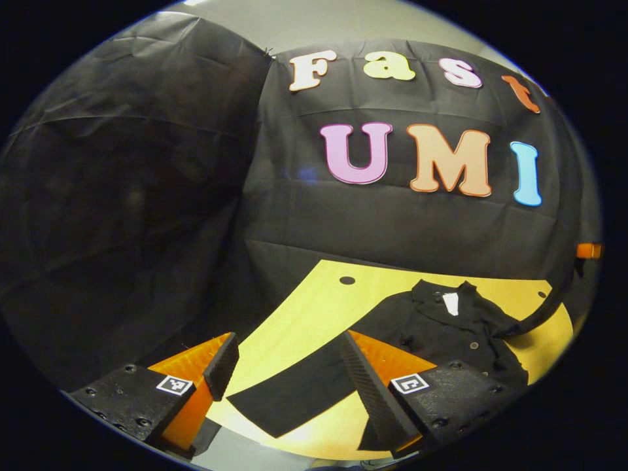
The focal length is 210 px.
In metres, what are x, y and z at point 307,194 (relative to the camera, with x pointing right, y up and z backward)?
(-0.024, 0.199, -0.872)

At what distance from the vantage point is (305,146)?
838 millimetres

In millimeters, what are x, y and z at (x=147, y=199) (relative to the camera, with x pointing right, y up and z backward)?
(-439, 114, -413)

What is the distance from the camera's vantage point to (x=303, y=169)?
0.859 metres

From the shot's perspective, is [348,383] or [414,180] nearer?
[348,383]

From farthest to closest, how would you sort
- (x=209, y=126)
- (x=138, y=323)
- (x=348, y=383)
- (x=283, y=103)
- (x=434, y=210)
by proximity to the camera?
(x=283, y=103)
(x=434, y=210)
(x=209, y=126)
(x=138, y=323)
(x=348, y=383)

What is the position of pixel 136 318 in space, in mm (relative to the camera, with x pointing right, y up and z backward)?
(-463, -253, -355)

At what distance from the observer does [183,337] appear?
49.5cm

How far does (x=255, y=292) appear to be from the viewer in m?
1.022

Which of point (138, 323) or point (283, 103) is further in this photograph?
point (283, 103)

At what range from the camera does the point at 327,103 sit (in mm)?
749

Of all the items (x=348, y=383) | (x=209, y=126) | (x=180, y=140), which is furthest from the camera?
(x=209, y=126)

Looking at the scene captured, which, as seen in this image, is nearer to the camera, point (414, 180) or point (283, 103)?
point (414, 180)

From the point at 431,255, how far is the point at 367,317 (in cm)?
47.4

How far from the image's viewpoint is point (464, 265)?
0.687 meters

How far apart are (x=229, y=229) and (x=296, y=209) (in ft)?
1.013

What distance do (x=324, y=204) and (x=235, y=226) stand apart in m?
0.411

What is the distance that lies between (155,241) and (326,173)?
2.265ft

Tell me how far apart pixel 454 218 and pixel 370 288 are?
46.7cm

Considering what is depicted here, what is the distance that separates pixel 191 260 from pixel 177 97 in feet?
2.065

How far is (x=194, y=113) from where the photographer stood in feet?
1.634

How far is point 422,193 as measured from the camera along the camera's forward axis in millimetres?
698

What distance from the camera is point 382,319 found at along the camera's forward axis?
1.417 ft
